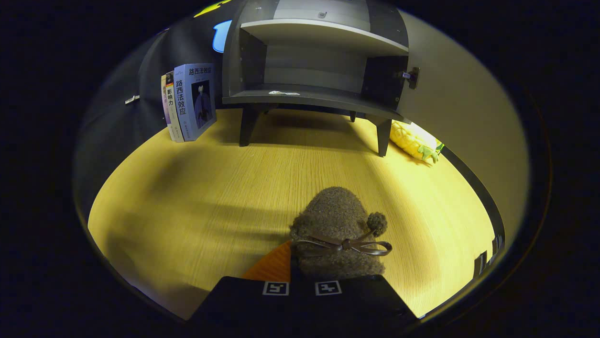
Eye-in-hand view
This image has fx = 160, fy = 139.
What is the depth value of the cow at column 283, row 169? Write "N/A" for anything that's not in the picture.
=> N/A
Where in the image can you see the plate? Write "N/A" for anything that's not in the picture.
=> N/A
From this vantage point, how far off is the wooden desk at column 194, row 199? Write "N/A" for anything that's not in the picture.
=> Around 18.7 centimetres.
